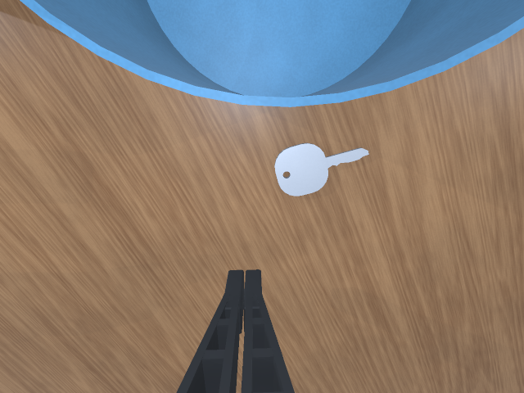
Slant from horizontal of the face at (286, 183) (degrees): 0
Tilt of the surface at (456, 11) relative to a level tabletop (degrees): 85
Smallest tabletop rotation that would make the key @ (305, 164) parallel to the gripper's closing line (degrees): 16
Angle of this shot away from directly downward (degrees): 19
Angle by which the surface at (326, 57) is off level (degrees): 0
